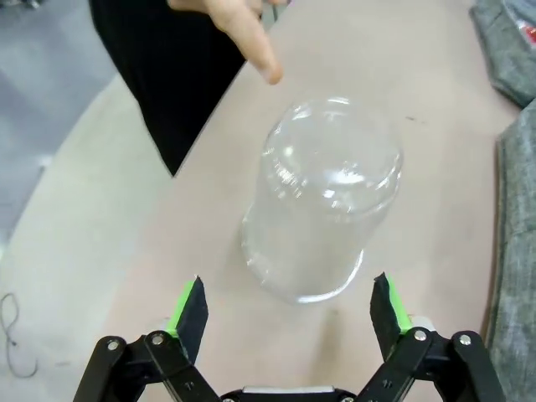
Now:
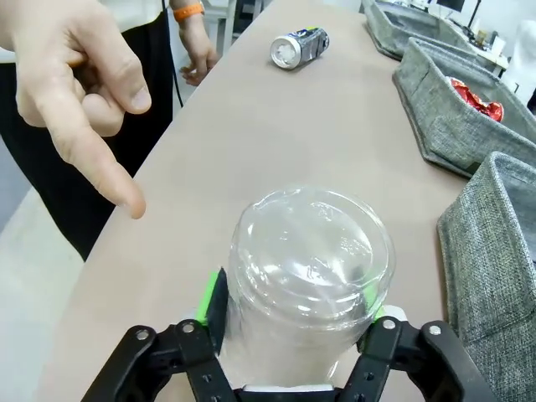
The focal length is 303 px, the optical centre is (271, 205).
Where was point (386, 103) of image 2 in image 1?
[462, 32]
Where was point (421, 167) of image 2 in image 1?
[488, 91]
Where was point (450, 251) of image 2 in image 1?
[505, 161]
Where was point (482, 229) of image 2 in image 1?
[533, 144]
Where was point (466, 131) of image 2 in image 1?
[530, 68]
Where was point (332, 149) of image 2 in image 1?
[415, 59]
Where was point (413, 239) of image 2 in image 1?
[476, 144]
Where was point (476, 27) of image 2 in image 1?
out of view
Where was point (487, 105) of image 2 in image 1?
out of view
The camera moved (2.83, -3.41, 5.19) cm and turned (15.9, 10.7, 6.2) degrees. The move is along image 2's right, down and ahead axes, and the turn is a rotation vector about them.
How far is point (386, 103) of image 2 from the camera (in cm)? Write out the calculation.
In image 1: (462, 32)
Lens distortion: too large to triangulate
Depth by eye: about 40.2 cm
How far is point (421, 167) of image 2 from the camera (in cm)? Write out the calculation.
In image 1: (488, 91)
Lens distortion: too large to triangulate
Depth by eye: about 31.8 cm
